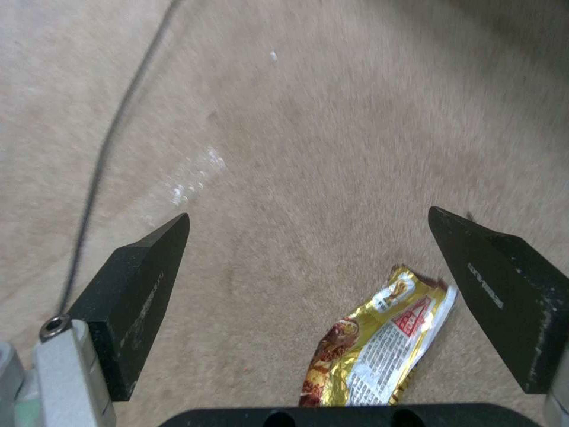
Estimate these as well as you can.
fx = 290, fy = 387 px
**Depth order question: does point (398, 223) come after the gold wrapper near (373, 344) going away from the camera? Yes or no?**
Yes.

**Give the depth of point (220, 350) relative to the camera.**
I'd estimate 0.283 m.

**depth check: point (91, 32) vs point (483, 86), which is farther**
The more distant is point (91, 32).

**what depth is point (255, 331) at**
About 0.284 m.

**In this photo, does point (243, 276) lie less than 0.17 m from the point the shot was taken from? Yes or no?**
No.

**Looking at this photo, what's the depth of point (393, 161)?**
I'd say 0.328 m.

